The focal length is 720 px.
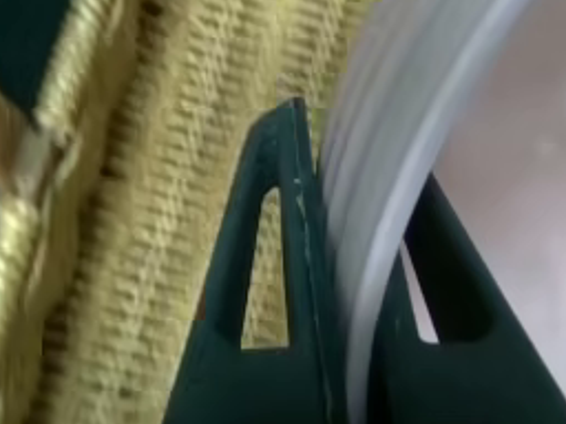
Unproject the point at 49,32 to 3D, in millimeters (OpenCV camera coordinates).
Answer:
(-73, -56, 217)

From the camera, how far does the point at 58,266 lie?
0.184 metres

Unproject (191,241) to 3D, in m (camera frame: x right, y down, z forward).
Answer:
(-0.028, 0.009, 0.217)

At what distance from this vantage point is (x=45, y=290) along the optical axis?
6.98 inches

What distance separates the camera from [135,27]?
0.697ft

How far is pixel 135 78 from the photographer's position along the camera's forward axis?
0.218 meters

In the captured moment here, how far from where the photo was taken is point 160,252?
215 mm

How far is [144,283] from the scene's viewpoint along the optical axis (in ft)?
0.700

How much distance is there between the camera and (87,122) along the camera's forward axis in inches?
6.87

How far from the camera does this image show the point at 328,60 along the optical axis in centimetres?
22.9

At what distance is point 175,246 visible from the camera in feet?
0.709

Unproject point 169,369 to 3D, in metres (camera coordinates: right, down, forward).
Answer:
(-0.033, 0.046, 0.213)
